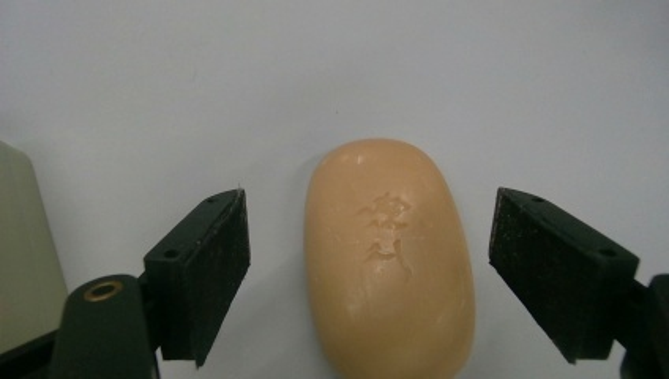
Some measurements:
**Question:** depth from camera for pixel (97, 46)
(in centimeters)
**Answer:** 19.9

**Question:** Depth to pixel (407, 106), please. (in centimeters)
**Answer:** 17.4

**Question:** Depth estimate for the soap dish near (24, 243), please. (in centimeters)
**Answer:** 12.4

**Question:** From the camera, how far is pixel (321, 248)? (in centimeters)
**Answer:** 12.0

